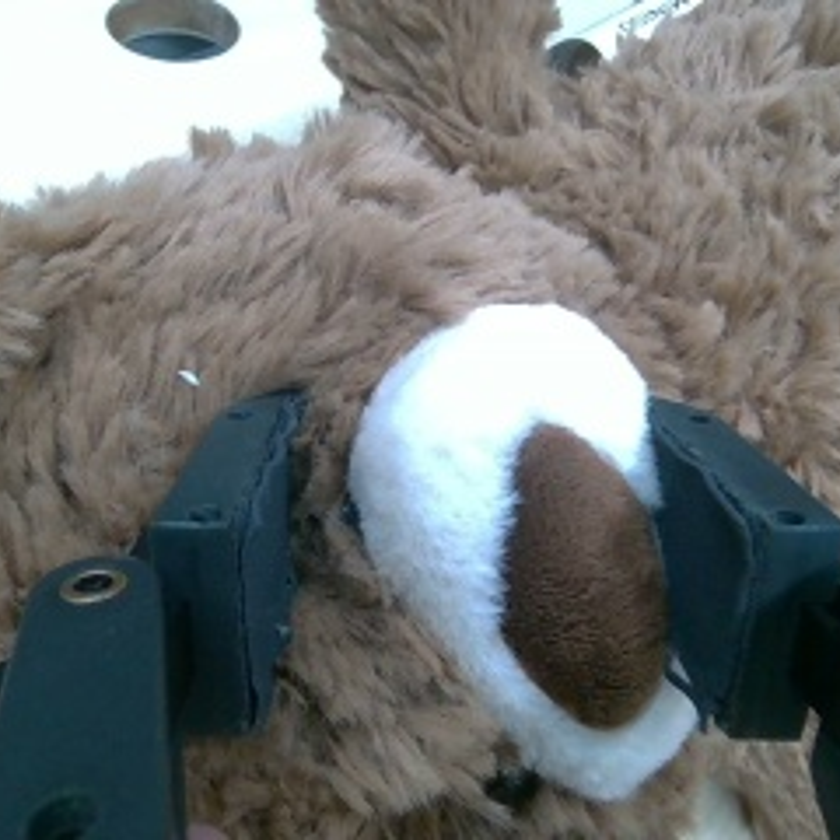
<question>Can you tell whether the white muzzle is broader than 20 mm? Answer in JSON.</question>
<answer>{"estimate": true}</answer>
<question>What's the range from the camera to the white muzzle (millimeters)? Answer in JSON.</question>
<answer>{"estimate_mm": 95}</answer>
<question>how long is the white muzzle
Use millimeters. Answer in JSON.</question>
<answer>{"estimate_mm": 61}</answer>
